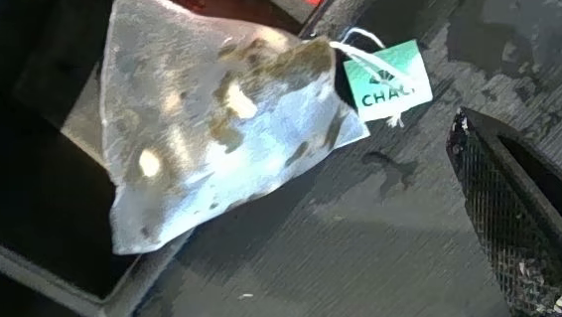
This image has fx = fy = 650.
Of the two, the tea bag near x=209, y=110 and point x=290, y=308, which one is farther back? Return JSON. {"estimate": "point x=290, y=308"}
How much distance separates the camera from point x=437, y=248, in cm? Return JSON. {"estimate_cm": 21.2}
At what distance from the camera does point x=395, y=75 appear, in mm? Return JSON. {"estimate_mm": 192}
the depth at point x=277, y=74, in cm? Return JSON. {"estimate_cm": 10.1}
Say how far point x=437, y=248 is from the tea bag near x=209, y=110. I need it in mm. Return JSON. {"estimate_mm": 125}
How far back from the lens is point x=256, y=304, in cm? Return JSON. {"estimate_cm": 23.1}
